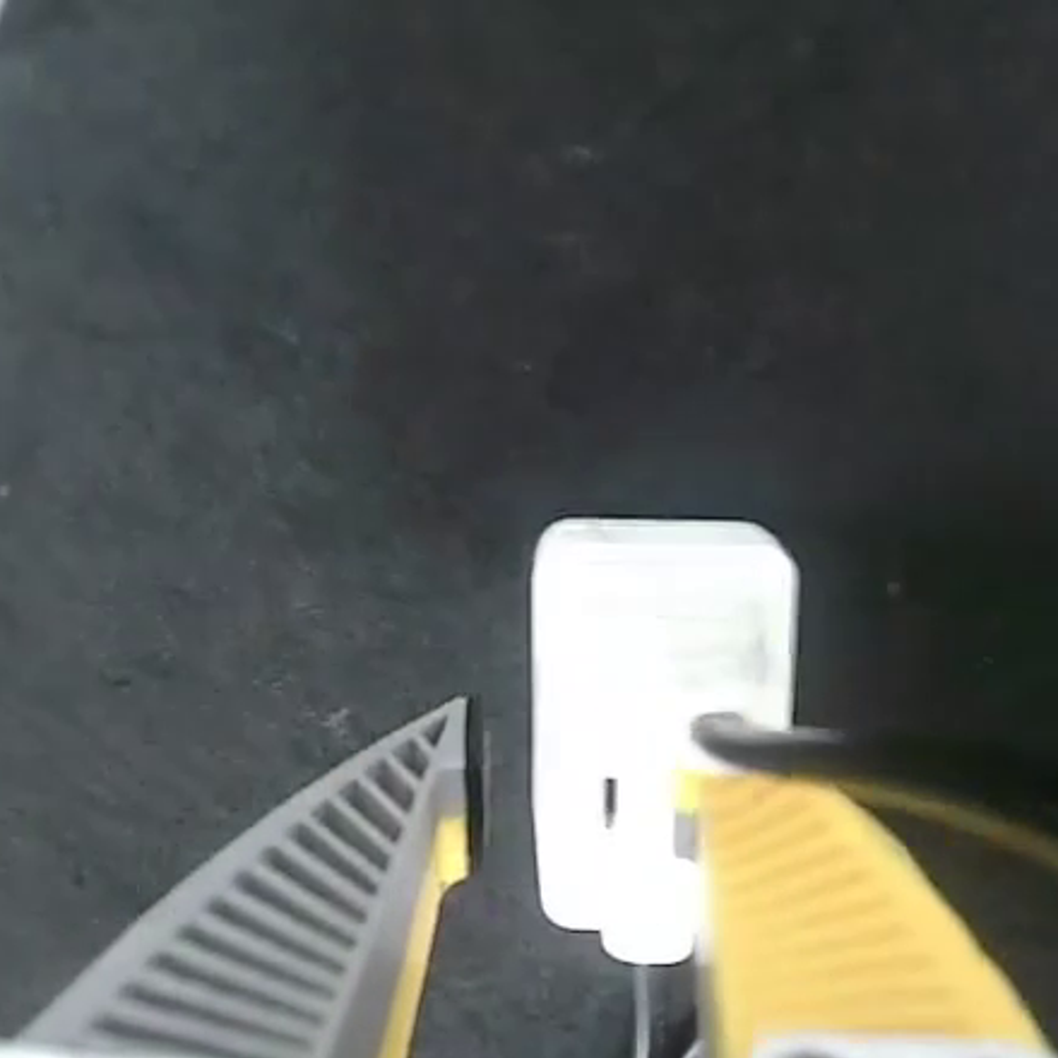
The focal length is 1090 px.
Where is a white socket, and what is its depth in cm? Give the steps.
Position in the image: (657, 652)
Opposite edges: (658, 963), (666, 521)
Apparent size = √((666 - 658)² + (963 - 521)²) = 442 px
True size ≈ 4.6 cm
Distance = focal length · true size / apparent size = 1090 · 4.6 / 442 = 11.3 cm
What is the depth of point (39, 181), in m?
0.107
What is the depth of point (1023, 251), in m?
0.105
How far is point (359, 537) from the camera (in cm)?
11.7
